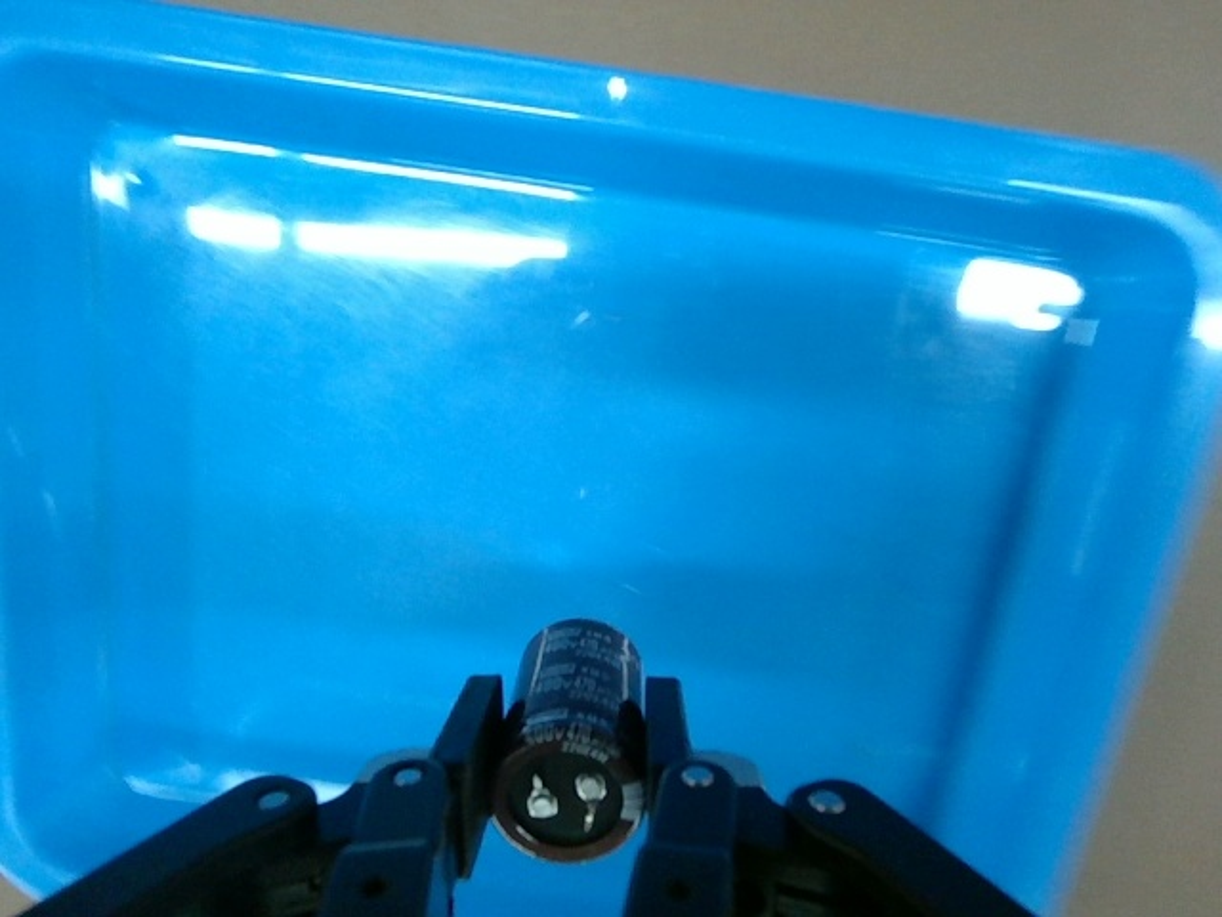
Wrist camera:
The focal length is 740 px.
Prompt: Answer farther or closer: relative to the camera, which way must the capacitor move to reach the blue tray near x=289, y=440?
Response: farther

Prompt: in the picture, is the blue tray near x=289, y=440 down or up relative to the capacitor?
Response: up

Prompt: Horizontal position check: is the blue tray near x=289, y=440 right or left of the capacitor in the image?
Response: left

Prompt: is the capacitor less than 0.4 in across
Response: no

